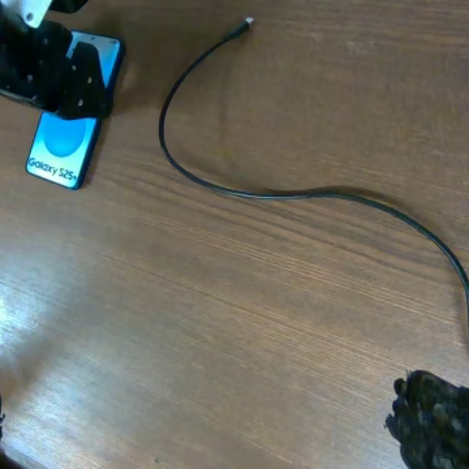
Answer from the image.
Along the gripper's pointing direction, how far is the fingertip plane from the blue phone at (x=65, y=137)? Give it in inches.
Around 14.2 inches

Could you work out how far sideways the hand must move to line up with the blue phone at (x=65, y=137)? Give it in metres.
0.145 metres to the left

